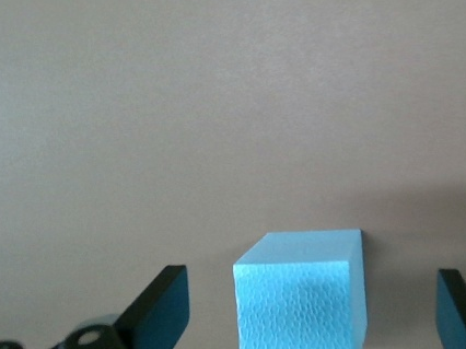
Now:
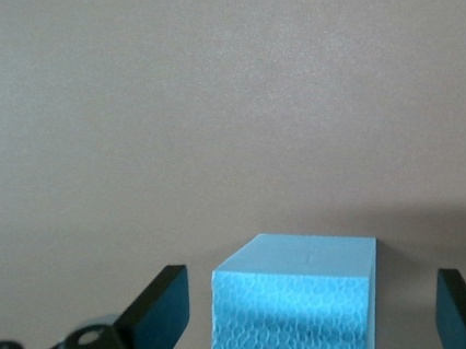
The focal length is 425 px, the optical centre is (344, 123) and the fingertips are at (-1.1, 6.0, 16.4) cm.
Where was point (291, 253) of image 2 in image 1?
[292, 246]
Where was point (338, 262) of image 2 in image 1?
[327, 251]
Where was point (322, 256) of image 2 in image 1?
[316, 247]
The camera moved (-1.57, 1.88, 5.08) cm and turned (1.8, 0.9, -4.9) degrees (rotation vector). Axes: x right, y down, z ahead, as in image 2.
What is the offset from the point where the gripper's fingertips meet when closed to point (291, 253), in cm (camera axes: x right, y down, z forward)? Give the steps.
In image 1: (292, 246)
Lens distortion: small
With the camera's turn undone = (292, 246) rotated by (-1.8, -0.9, 4.9) degrees = (274, 256)
Disparity in x = 274 - 291 = -17 px
Pixels from centre = 274 - 344 = -70 px
Depth = (focal length * move right - pixels from centre * move ahead) / disparity = (425 * (-1.57) - (-70) * 5.08) / (-17) = (-667.25 - (-355.6)) / (-17) = -311.65 / (-17) = 18.3 cm
Right of the camera = (x - centre x) * depth / focal length = (291 - 344) * 18.3 / 425 = -2.3 cm
Down from the camera = (y - centre y) * depth / focal length = (253 - 123) * 18.3 / 425 = 5.6 cm
Offset = (right, down, depth) - fingertips = (-2.3, 5.6, 18.3) - (-1.1, 6.0, 16.4) = (-1.2, -0.4, 1.9) cm
Between the fingers? no
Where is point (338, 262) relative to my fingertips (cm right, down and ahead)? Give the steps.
In image 1: (327, 251)
Lens distortion: small
With the camera's turn undone = (327, 251) rotated by (-1.8, -0.9, 4.9) degrees = (309, 264)
Disparity in x = 309 - 338 = -29 px
Pixels from centre = 309 - 344 = -35 px
Depth = (focal length * move right - pixels from centre * move ahead) / disparity = (425 * (-1.57) - (-35) * 5.08) / (-29) = (-667.25 - (-177.8)) / (-29) = -489.45 / (-29) = 16.9 cm
Right of the camera = (x - centre x) * depth / focal length = (338 - 344) * 16.9 / 425 = -0.2 cm
Down from the camera = (y - centre y) * depth / focal length = (262 - 123) * 16.9 / 425 = 5.5 cm
Offset = (right, down, depth) - fingertips = (-0.2, 5.5, 16.9) - (-1.1, 6.0, 16.4) = (0.9, -0.5, 0.5) cm
Between the fingers? maybe
